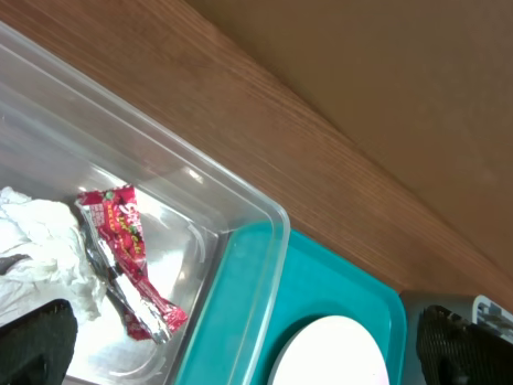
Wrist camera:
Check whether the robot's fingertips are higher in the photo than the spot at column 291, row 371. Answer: Yes.
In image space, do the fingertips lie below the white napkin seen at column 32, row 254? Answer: Yes.
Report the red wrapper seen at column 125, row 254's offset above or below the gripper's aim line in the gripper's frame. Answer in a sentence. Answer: For the arm to point straight at the red wrapper seen at column 125, row 254, its up/down shift in the tool frame is 9.6 centimeters down.
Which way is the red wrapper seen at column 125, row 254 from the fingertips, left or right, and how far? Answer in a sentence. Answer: Compared with the fingertips, the red wrapper seen at column 125, row 254 sits off to the side by 9.7 centimeters left.
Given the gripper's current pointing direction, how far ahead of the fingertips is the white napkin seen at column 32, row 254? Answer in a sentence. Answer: The approach-axis offset between the TCP and the white napkin seen at column 32, row 254 is 14.8 centimeters.
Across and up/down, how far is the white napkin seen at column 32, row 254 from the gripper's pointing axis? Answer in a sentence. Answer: The alignment correction needed for the white napkin seen at column 32, row 254 in the gripper frame is 16.1 centimeters left and 8.7 centimeters down.
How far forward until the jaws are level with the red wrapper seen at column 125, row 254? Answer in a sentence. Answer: The approach depth from the fingertips to the red wrapper seen at column 125, row 254 is about 16.2 centimeters.
